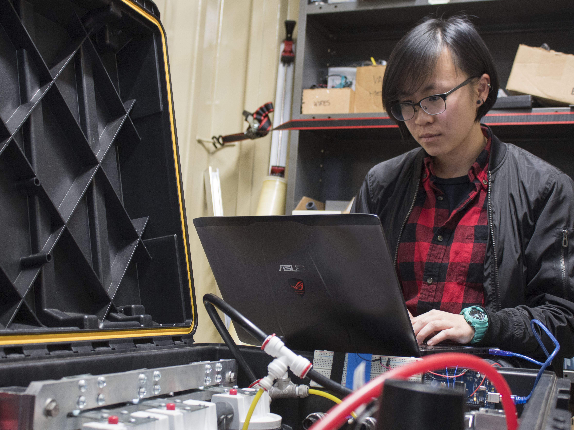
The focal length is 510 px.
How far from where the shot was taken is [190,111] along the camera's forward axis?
6.81 ft

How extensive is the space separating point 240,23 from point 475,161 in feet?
5.01

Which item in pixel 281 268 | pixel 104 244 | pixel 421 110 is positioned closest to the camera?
pixel 281 268

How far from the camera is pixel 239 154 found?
8.04 ft

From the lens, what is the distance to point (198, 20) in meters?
2.07

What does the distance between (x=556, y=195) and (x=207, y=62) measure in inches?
60.5

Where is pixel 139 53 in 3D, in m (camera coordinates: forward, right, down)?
(1.03, -0.30, -0.33)

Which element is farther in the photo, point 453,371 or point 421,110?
point 421,110

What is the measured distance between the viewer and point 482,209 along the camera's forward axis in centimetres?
128

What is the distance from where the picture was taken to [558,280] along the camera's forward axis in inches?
43.8

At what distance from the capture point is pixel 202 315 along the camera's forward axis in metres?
2.15

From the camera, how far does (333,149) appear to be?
2.61 metres

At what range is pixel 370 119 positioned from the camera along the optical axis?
2148 millimetres

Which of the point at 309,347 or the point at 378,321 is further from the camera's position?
the point at 309,347

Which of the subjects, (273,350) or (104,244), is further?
(104,244)

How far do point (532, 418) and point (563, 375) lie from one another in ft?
3.17

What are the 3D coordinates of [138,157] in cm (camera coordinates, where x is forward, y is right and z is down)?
(102, -30, -12)

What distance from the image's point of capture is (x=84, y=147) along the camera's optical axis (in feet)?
3.05

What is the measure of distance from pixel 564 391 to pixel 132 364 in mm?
564

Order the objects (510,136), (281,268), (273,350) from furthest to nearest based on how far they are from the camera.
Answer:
1. (510,136)
2. (281,268)
3. (273,350)

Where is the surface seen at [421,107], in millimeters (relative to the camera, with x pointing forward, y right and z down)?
(1192, 315, -254)

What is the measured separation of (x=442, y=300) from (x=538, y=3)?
1.50m

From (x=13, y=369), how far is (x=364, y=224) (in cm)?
43
